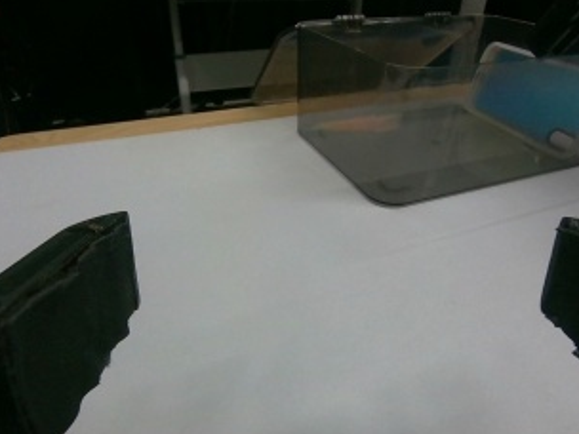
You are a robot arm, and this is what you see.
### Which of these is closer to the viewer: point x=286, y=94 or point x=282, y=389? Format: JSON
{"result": "point x=282, y=389"}

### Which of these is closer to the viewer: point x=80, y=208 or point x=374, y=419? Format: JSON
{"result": "point x=374, y=419"}

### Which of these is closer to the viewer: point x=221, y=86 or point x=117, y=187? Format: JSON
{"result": "point x=117, y=187"}

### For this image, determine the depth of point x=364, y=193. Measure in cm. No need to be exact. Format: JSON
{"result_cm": 31}

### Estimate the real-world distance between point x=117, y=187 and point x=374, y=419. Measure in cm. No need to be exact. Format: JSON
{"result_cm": 25}

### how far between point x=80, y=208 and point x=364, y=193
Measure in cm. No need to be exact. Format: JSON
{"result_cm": 20}

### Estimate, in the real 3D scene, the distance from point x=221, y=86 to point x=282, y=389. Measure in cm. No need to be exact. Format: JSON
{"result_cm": 172}

